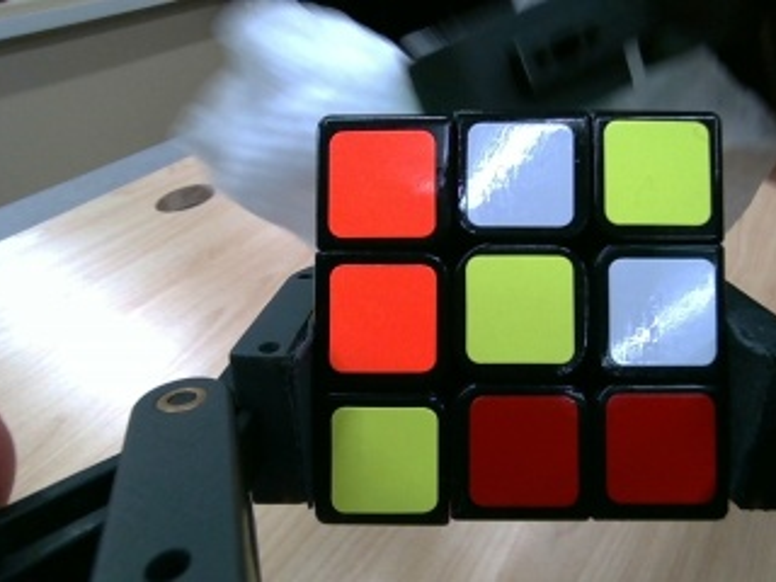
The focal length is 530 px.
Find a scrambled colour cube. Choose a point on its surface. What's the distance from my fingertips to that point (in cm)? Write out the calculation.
Where the fingertips would meet: pixel (492, 300), depth ≈ 11.2 cm
Scrambled colour cube: pixel (520, 318), depth ≈ 7.7 cm
Ahead = object depth − fingertip depth = 7.7 − 11.2 = -3.5 cm
Right of the fingertips ≈ 0.1 cm
Down from the fingertips ≈ 0.2 cm
Distance = √(ahead² + right² + down²) = √((-3.5)² + 0.1² + 0.2²) = 3.5 cm
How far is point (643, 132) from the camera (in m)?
0.076
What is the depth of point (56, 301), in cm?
33.3
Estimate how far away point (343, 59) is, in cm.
9.7
